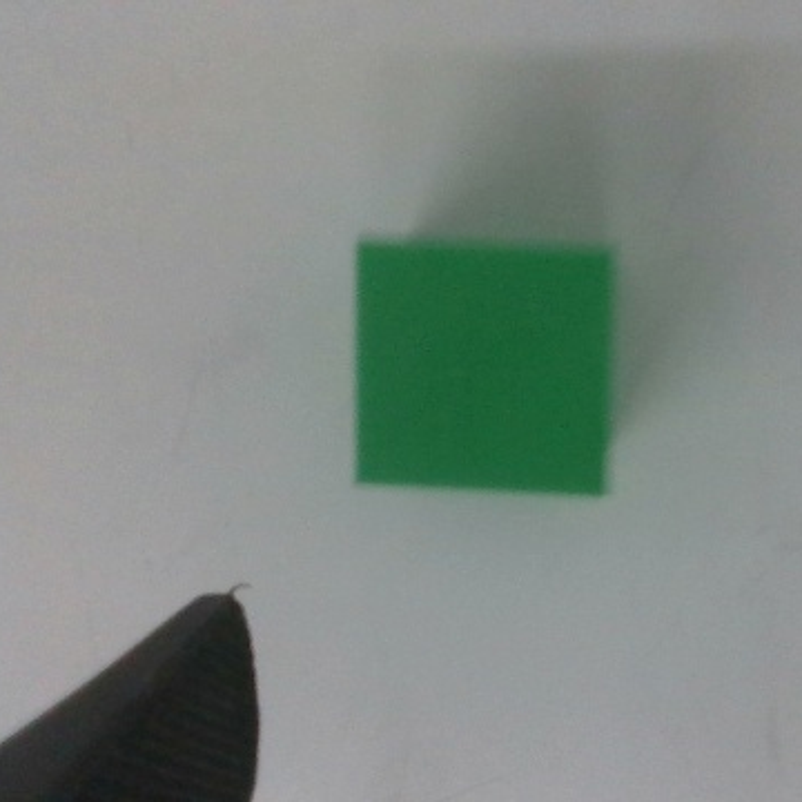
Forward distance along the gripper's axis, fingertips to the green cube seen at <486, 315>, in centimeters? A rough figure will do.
8
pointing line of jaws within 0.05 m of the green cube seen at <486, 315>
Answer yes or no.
Yes
